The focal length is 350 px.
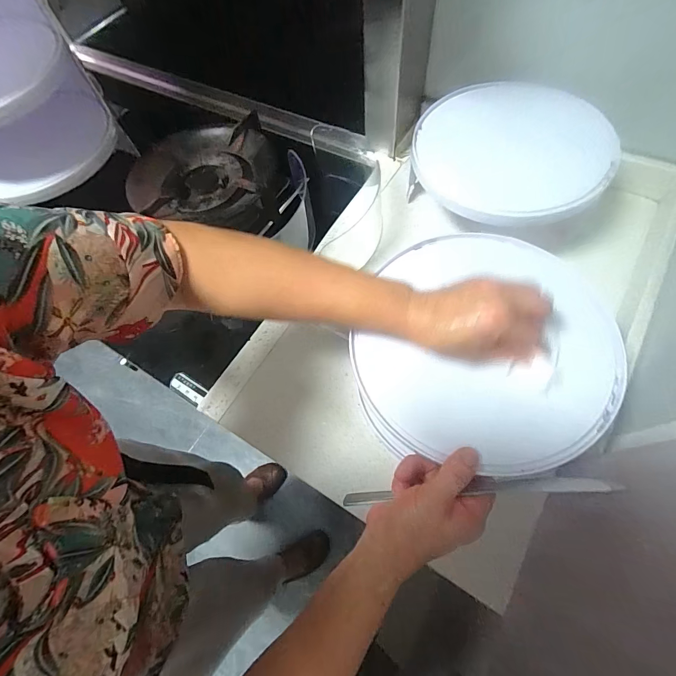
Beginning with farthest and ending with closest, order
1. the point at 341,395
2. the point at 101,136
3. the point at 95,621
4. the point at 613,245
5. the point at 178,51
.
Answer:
the point at 178,51
the point at 101,136
the point at 613,245
the point at 341,395
the point at 95,621

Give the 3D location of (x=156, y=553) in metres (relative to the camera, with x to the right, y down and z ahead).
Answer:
(-0.183, 0.217, 0.349)

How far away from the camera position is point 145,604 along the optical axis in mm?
318

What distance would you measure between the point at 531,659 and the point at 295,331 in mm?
617

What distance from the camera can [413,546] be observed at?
252 mm

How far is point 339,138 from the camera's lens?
625 millimetres

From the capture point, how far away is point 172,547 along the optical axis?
0.38 m

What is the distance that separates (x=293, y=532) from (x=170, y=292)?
3.365 feet

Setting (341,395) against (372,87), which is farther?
(372,87)

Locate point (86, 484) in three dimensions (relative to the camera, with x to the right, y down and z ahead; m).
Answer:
(-0.166, 0.097, 0.229)

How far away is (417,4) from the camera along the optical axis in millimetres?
540

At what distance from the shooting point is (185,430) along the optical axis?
4.095 feet

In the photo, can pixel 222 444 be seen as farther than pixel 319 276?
Yes

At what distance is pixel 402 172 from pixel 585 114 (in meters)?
0.26

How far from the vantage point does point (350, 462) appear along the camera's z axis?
40.0 cm

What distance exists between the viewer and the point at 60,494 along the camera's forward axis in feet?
0.70

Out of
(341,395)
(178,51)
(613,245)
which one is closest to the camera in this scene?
(341,395)

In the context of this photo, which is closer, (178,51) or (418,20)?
(418,20)

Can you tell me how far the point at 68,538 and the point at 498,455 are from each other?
306mm

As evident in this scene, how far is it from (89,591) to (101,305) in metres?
0.17

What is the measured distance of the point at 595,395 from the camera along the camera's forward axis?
0.30m

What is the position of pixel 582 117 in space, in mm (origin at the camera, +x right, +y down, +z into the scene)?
(328, -295, 464)

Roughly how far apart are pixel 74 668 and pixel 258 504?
101.3 centimetres
